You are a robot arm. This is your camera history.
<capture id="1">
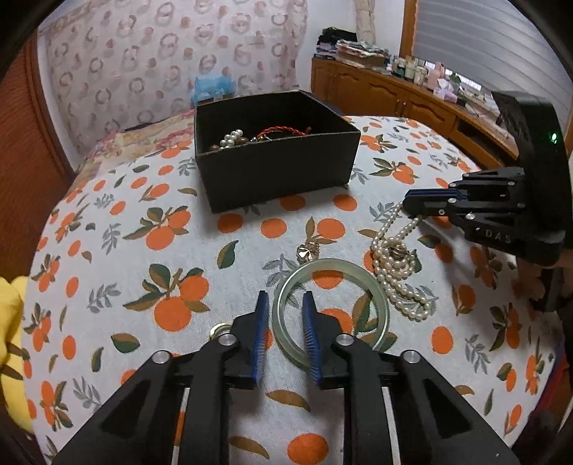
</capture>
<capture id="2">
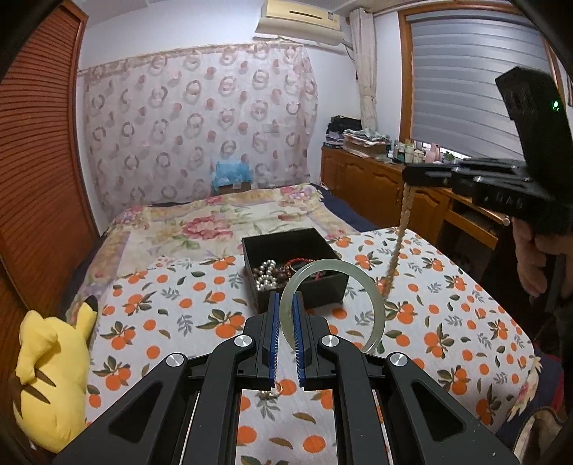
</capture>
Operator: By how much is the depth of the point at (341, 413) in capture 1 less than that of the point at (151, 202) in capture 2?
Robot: 1731 millimetres
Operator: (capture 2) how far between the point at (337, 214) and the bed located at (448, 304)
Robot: 1008 millimetres
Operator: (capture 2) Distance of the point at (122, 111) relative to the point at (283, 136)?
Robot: 1598 millimetres
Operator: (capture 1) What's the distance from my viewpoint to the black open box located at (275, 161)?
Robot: 152 millimetres
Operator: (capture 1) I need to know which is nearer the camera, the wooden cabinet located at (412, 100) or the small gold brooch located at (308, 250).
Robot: The small gold brooch
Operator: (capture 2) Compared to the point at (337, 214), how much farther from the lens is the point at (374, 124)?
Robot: 589 millimetres
